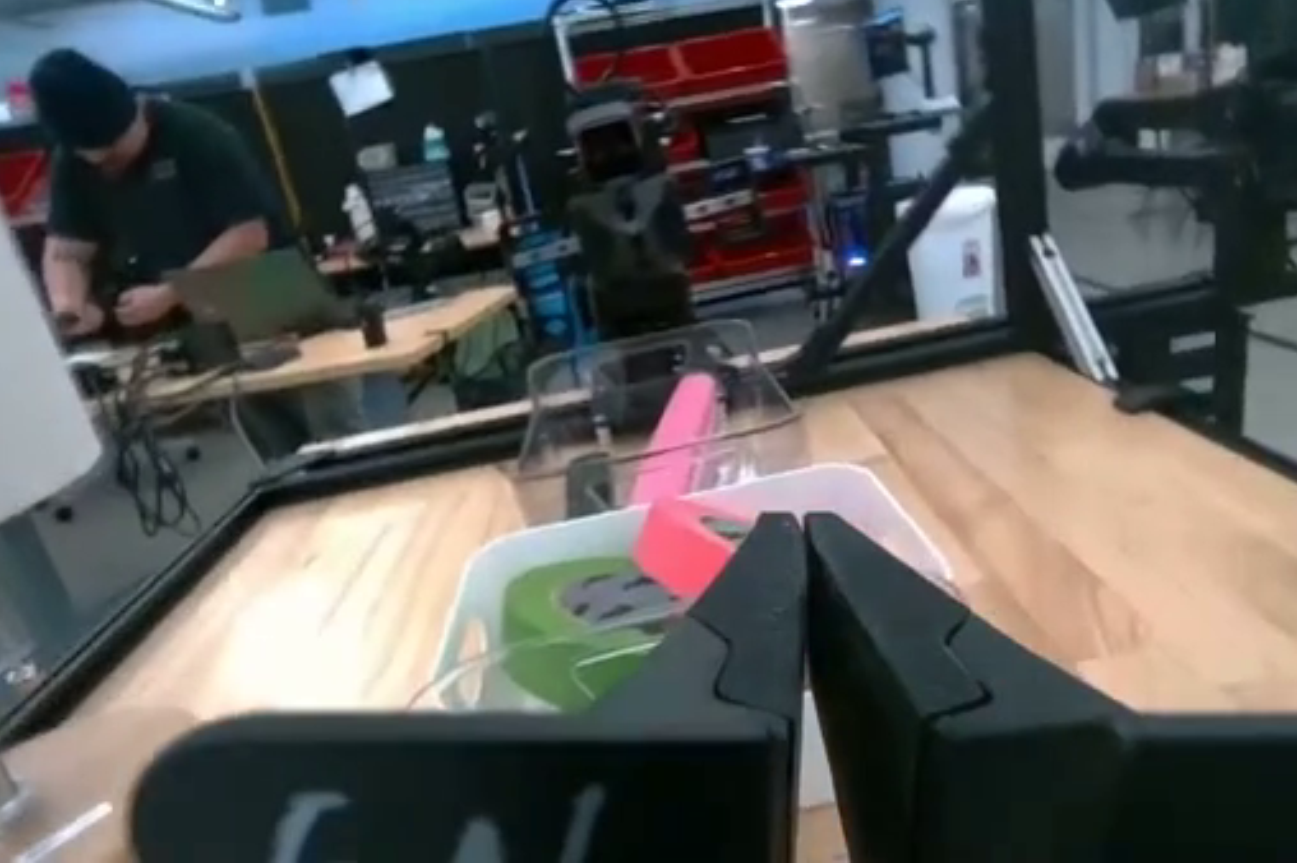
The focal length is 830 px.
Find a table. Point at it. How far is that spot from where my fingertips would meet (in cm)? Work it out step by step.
Where the fingertips would meet: pixel (808, 556), depth ~ 11.0 cm
Table: pixel (381, 345), depth ~ 198.0 cm
Forward = object depth - fingertip depth = 198.0 - 11.0 = 187.0 cm
Right of the fingertips ~ -85.2 cm
Down from the fingertips ~ -17.8 cm
Distance = sqrt(forward**2 + right**2 + down**2) = sqrt(187.0**2 + (-85.2)**2 + (-17.8)**2) = 206.3 cm
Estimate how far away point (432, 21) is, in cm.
428.3
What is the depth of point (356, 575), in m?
0.588
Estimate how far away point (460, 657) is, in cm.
33.5
